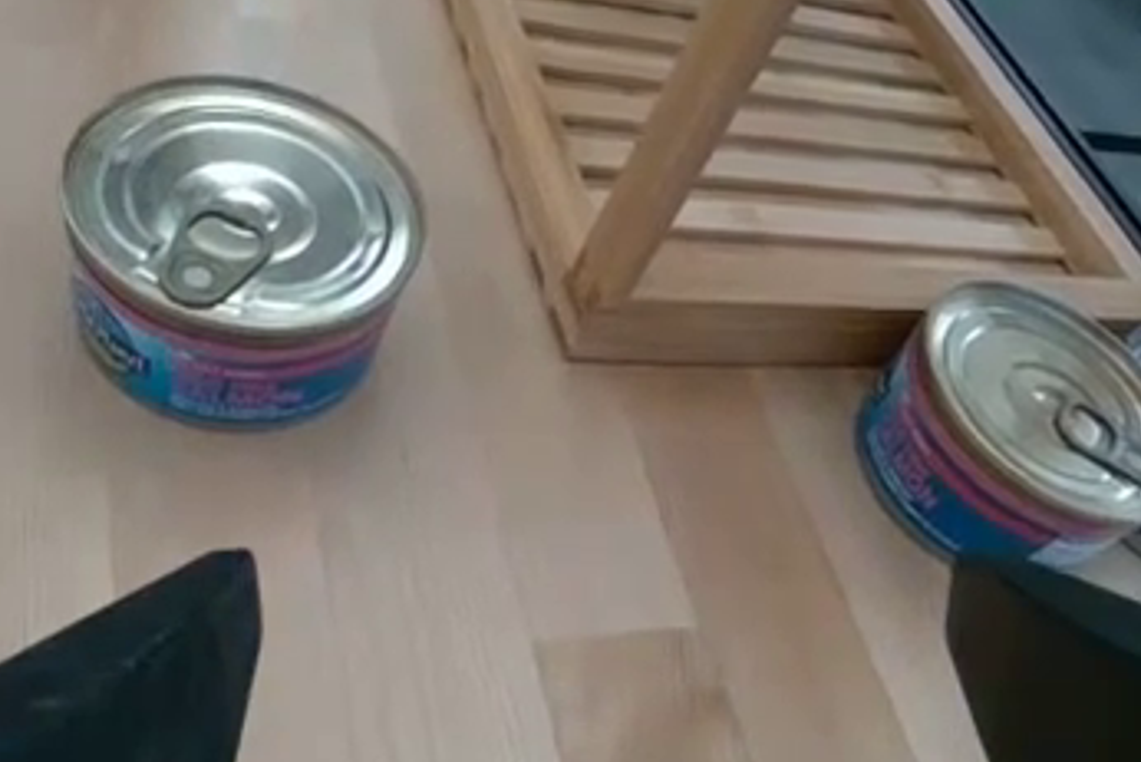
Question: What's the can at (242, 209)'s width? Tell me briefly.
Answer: Probably around 7.9cm.

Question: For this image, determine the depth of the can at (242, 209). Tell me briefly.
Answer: Depth: 25.3cm.

